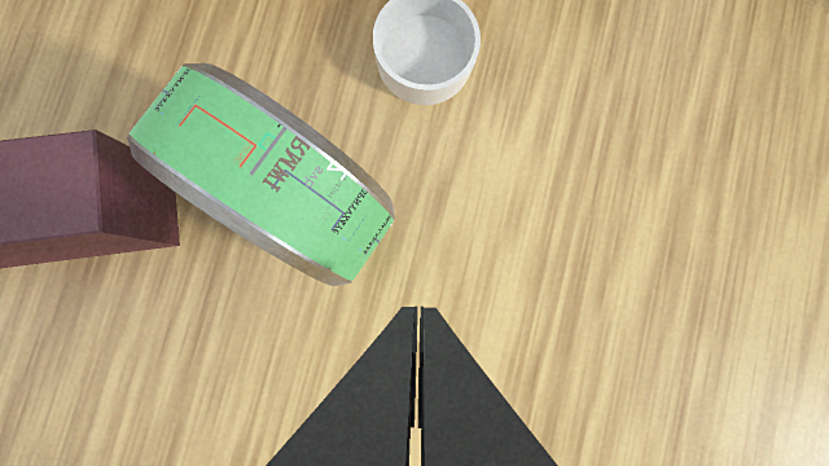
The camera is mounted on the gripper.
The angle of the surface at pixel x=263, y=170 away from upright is 76°.
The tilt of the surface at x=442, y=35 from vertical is 90°.
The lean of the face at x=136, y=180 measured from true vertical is 0°.
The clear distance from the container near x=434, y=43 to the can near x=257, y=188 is 5 cm.
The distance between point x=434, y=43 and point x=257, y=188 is 13 cm.
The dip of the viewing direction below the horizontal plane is 84°.
